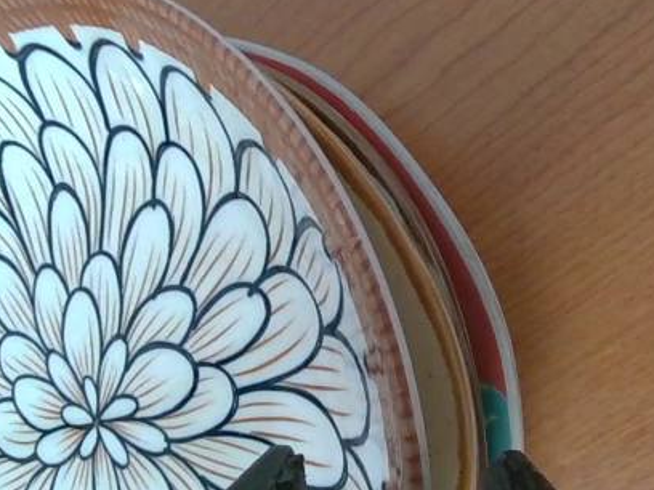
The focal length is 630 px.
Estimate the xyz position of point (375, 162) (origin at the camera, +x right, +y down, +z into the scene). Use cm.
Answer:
(1.0, -1.7, 13.0)

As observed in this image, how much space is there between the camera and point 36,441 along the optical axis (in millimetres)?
178

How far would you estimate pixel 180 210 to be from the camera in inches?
5.97

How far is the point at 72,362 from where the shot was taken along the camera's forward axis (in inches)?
6.72

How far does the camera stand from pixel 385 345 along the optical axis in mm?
94

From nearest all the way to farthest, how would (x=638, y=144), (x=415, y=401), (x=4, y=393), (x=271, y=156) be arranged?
1. (x=415, y=401)
2. (x=271, y=156)
3. (x=638, y=144)
4. (x=4, y=393)

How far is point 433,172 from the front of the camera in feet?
0.55

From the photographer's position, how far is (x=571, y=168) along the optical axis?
149 mm

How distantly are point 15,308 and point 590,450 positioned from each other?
0.16 metres

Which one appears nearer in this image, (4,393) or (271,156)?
(271,156)

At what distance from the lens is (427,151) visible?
0.554ft

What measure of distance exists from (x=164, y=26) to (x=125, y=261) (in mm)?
65

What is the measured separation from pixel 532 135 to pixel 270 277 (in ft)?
0.24

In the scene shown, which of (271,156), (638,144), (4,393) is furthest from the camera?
(4,393)

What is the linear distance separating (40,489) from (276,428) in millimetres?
83

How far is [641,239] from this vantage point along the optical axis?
0.458ft

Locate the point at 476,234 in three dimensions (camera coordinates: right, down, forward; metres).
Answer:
(0.039, -0.003, 0.161)

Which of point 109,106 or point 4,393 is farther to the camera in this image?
point 4,393

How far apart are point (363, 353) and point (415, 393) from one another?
16 mm

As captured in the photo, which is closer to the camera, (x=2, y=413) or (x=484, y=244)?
(x=484, y=244)

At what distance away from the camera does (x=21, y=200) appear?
0.592ft

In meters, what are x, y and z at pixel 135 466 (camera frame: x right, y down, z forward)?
(-0.047, 0.055, 0.159)
